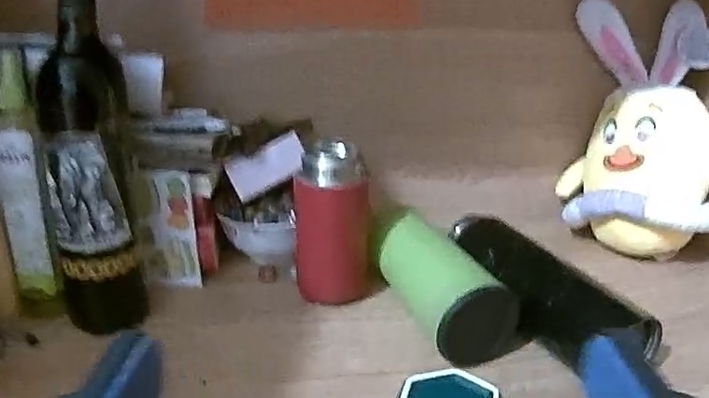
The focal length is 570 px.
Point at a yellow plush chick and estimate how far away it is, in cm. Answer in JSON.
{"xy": [652, 160], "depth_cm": 50.7}
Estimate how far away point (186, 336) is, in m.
0.415
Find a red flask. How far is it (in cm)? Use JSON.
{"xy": [330, 189], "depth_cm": 43.4}
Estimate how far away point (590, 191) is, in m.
0.539
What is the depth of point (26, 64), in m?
0.368
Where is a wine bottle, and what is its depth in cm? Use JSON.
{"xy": [81, 83], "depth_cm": 35.0}
